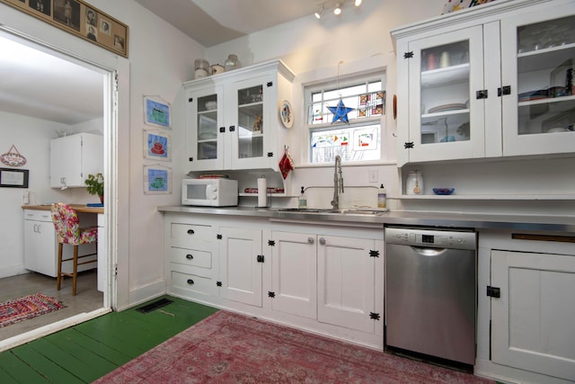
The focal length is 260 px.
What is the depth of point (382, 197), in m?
2.268
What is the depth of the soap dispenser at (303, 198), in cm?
260.0
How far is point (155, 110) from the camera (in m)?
2.711
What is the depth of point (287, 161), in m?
2.547
